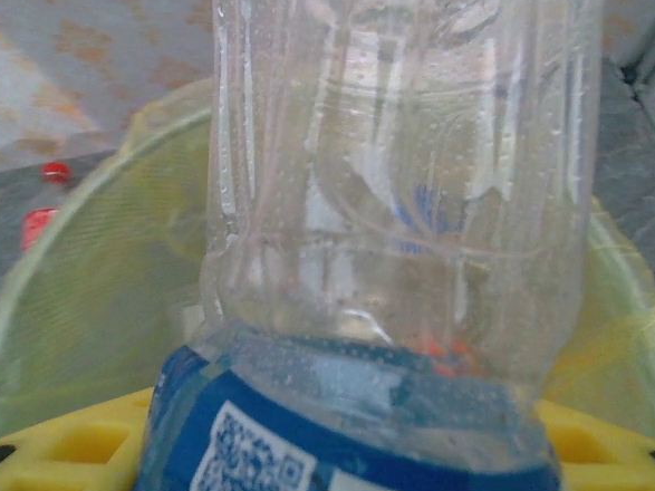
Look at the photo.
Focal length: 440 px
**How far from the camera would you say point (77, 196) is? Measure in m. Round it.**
~0.21 meters

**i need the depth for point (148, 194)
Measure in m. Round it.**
~0.22 meters

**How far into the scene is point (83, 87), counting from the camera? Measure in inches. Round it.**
~19 inches

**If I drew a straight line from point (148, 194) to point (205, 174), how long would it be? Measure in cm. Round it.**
~3 centimeters

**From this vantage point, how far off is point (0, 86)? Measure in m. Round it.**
~0.47 meters

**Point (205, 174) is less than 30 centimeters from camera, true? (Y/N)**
Y

